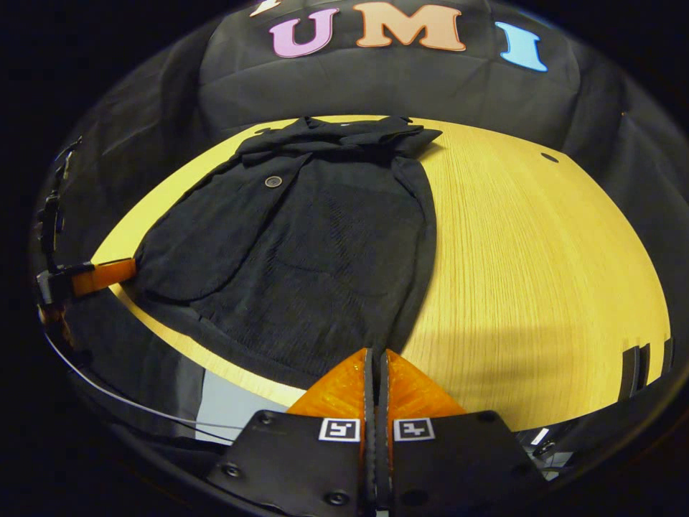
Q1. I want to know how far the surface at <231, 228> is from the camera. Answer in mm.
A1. 213 mm

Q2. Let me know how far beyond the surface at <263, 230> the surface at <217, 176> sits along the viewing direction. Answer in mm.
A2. 98 mm

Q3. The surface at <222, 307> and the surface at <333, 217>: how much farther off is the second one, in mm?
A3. 58 mm

